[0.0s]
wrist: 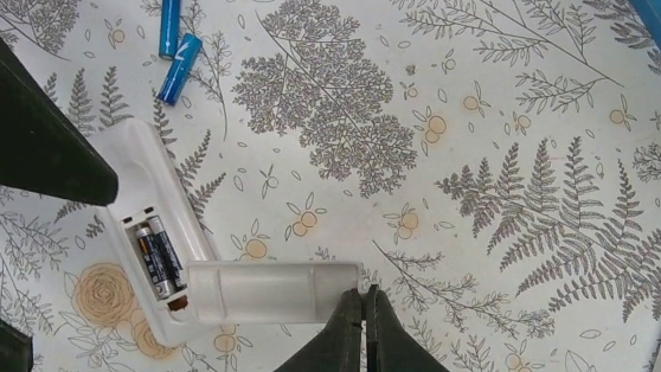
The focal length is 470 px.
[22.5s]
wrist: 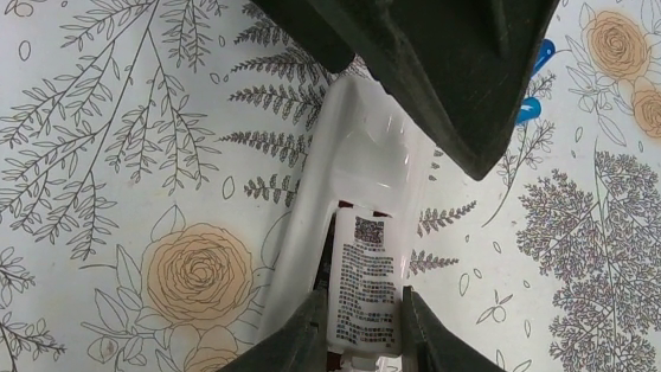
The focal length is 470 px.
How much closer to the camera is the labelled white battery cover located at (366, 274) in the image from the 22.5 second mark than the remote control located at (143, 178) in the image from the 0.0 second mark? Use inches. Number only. 4.4
